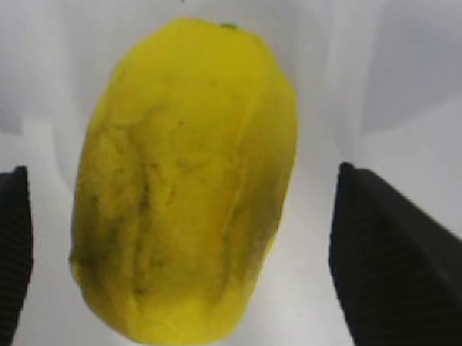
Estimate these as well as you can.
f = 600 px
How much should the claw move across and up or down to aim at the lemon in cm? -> 0.1 to the right, then 1.4 up
